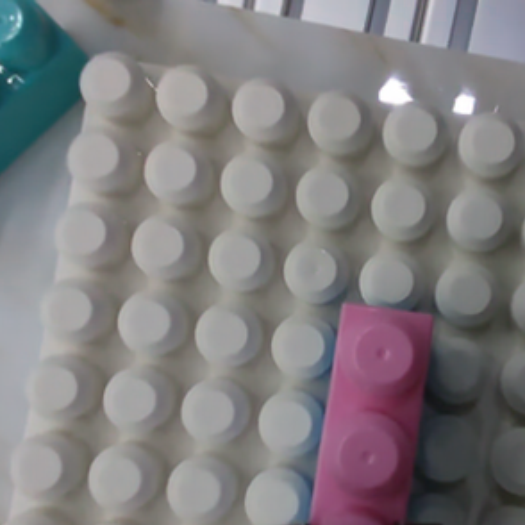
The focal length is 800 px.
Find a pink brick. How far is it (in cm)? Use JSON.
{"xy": [366, 458], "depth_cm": 25.6}
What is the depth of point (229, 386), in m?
0.327
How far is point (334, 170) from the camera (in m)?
0.335
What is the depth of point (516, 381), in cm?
32.6
